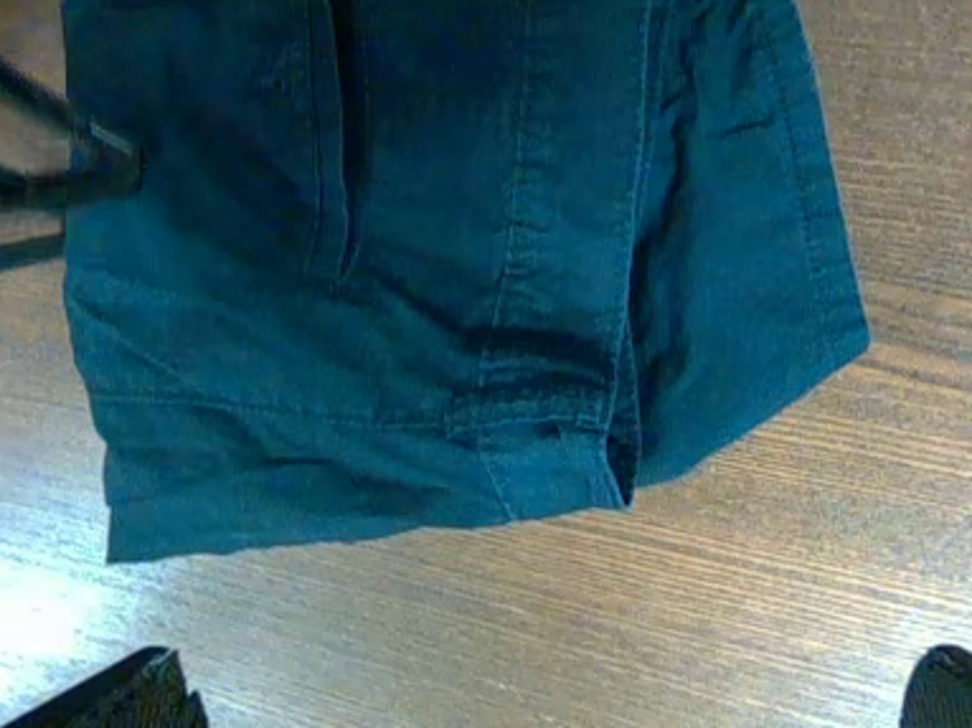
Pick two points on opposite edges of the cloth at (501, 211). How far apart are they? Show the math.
Actual span ≈ 25.4 cm
Endpoints: (69, 252), (833, 180)
Apparent span = √((833 - 69)² + (252 - 180)²) = 767 px
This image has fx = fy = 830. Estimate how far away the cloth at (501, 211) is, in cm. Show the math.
Depth = focal length × actual span / apparent span = 830 × 25.4 / 767 = 27.5 cm
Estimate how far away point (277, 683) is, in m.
0.324
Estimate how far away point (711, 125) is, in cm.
26.3
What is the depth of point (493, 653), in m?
0.302
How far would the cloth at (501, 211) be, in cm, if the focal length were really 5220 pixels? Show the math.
Depth = focal length × actual span / apparent span = 5220 × 25.4 / 767 = 172.9 cm
